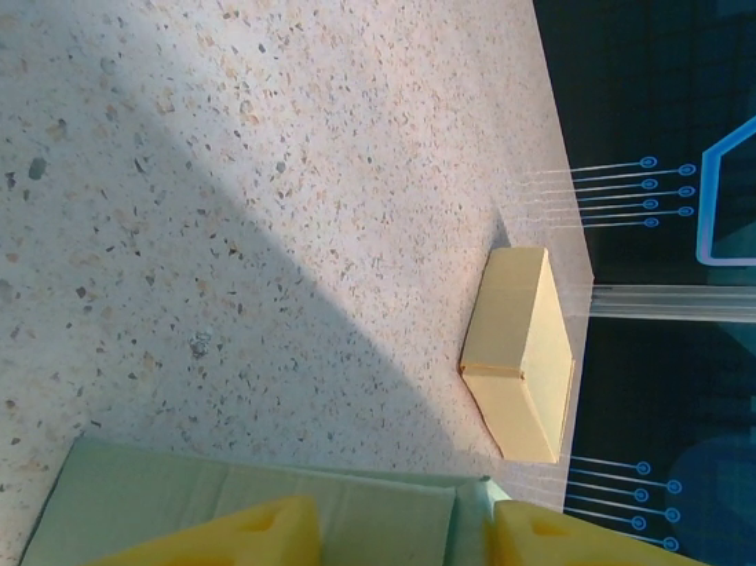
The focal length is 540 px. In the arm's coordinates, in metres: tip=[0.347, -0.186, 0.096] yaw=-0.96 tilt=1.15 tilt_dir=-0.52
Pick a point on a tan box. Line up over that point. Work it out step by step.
Tan box: at (518, 361)
Where the gripper would land: (398, 526)
Error right in the image ≈ 0.248 m
Error up in the image ≈ -0.004 m
Image right, in the arm's axes = (cos(yaw), sin(yaw)) = (cos(-0.96), sin(-0.96)) = (0.574, -0.819)
Image up, in the arm's axes = (-sin(yaw), cos(yaw)) = (0.819, 0.574)
Move = error right × image right + error up × image up = 0.248 × (0.574, -0.819) + (-0.004) × (0.819, 0.574) = (0.139, -0.205) m
Target = tip + move = (0.347, -0.186) + (0.139, -0.205) = (0.486, -0.391) m
Length of the move = √(0.139² + (-0.205)²) = 0.248 m
Lined up before moving (within 0.02 m)? 0.248 ≥ 0.02, so no
